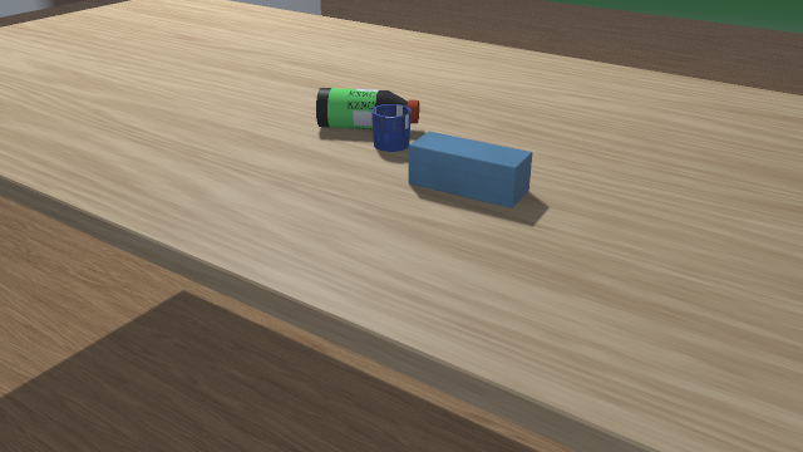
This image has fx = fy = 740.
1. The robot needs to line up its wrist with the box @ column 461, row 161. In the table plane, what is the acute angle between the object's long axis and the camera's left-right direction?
Roughly 29 deg
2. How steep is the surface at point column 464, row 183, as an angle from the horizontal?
Roughly 90 deg
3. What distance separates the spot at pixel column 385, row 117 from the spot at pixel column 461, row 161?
Roughly 146 millimeters
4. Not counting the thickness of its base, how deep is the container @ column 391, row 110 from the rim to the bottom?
Roughly 41 millimeters
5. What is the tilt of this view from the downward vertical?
Roughly 62 deg
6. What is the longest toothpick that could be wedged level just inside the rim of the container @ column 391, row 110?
Roughly 42 millimeters
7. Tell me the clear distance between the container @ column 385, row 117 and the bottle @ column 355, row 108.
Roughly 6 millimeters
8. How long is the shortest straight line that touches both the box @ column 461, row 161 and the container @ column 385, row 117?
Roughly 60 millimeters
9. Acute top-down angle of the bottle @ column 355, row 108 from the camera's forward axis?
Roughly 83 deg
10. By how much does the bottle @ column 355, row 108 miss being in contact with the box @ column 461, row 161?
Roughly 107 millimeters
